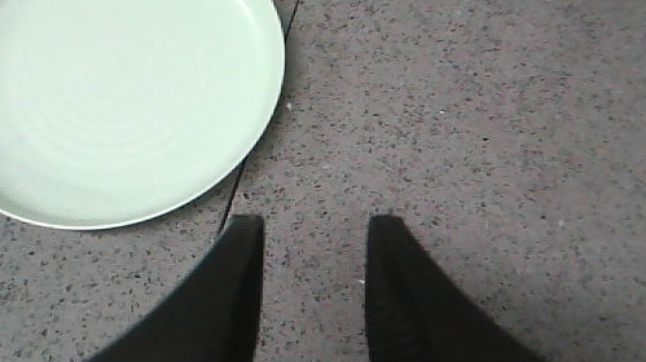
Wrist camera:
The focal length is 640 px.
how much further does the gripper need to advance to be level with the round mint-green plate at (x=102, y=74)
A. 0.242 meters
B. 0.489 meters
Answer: A
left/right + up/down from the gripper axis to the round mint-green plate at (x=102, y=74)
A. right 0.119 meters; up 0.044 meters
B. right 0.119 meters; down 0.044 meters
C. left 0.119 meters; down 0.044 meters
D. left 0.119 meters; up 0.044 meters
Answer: C
